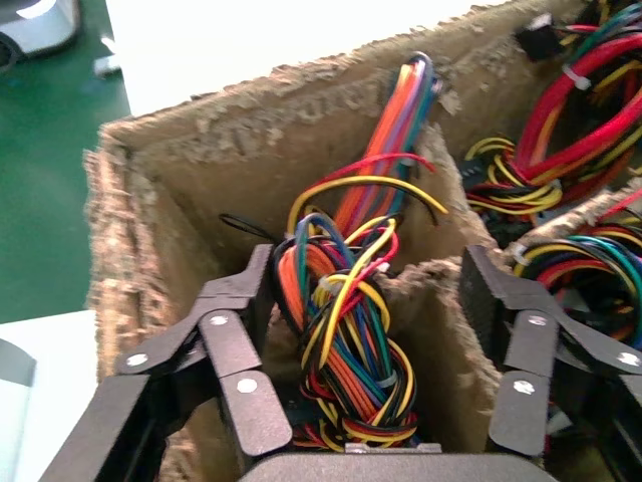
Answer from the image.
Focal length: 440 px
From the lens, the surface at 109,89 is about 1411 mm away.
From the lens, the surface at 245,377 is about 90 mm away.
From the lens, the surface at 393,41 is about 202 mm away.
